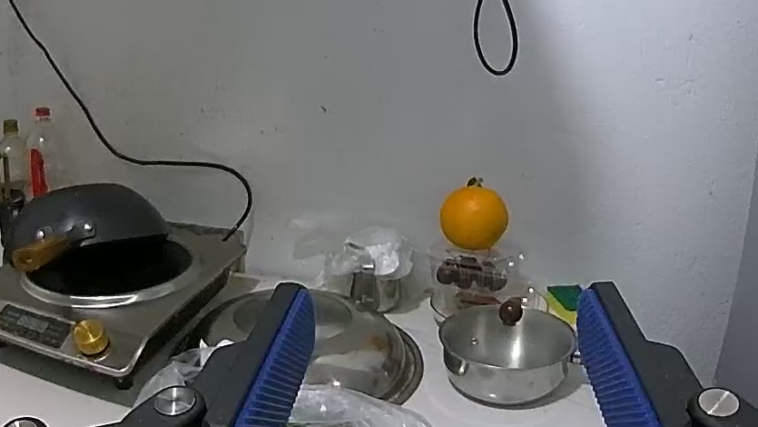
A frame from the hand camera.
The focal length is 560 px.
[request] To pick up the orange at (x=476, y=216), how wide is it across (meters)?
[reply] 0.091 meters
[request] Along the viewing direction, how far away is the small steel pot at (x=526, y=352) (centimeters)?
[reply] 65.9 centimeters
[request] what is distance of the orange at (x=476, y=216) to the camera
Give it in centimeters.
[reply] 74.3 centimeters
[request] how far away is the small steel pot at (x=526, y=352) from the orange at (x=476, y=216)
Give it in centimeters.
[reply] 19.2 centimeters
